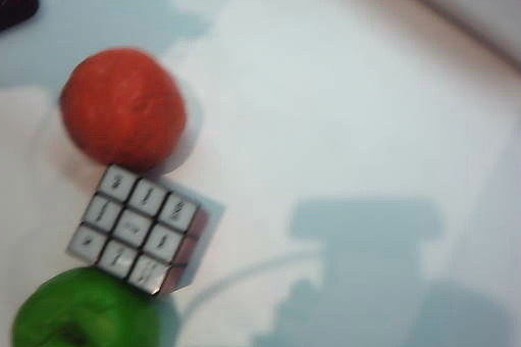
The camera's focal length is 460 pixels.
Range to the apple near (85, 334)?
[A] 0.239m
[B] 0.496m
[A] 0.239m
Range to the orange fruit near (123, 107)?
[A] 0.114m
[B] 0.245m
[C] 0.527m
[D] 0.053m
[B] 0.245m
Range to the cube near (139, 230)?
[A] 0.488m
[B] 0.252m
[B] 0.252m
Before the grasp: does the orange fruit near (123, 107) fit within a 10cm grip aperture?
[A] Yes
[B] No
[A] Yes
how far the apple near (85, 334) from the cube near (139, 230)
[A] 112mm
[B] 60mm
[B] 60mm
